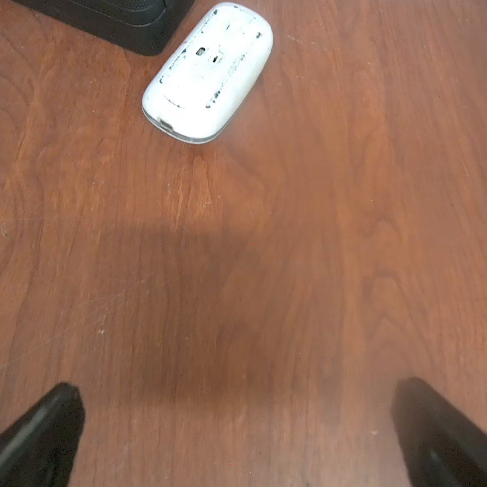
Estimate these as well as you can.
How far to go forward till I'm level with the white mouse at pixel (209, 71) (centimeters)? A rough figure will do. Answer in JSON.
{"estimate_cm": 17}
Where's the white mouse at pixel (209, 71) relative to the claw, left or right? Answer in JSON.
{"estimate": "left"}
